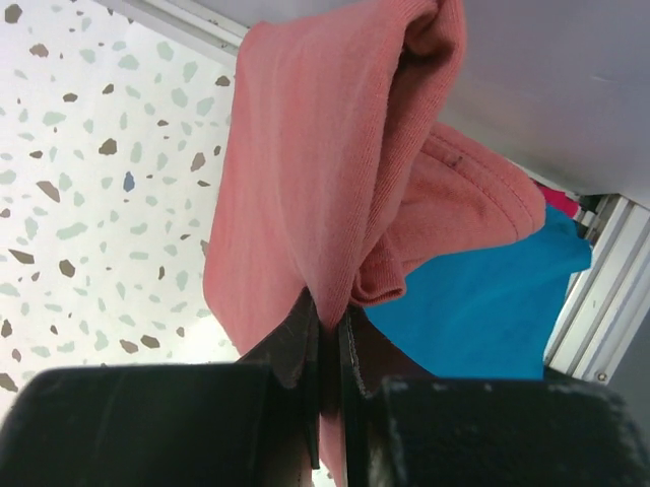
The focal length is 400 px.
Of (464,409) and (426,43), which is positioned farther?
(426,43)

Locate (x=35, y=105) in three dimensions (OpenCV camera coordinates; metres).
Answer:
(-0.293, -0.142, 0.387)

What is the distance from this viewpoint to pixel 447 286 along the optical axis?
0.34 m

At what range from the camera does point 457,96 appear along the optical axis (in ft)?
1.09

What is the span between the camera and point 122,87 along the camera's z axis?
0.39m

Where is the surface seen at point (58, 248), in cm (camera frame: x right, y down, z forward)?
(-28.1, -0.2, 40.3)

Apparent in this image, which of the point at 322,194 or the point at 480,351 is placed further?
the point at 480,351

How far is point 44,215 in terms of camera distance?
39.9 cm

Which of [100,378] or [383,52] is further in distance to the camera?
[383,52]

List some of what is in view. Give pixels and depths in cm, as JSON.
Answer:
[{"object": "salmon-red t-shirt", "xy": [326, 174], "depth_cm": 11.2}]

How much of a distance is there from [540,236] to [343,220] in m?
0.29

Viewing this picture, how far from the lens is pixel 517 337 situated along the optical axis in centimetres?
35.6

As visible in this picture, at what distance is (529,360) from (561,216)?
135 millimetres

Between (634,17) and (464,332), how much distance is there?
246mm

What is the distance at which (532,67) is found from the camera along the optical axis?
24.5 centimetres

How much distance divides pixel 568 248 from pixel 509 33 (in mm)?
198

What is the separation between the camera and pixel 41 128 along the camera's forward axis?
39.0 centimetres

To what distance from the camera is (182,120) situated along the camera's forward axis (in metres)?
0.40
